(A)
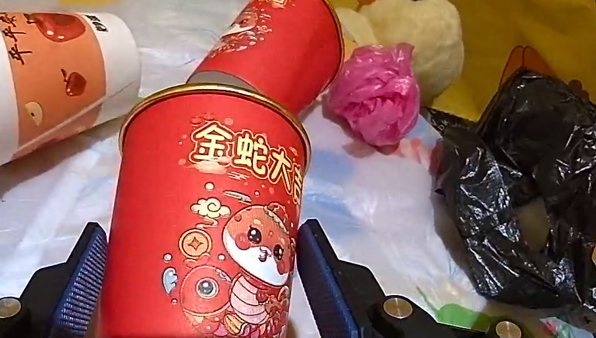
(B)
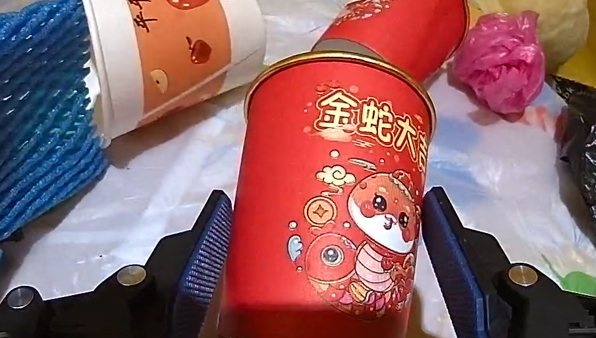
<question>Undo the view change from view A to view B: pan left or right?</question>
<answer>right</answer>
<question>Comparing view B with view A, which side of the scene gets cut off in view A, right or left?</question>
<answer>left</answer>
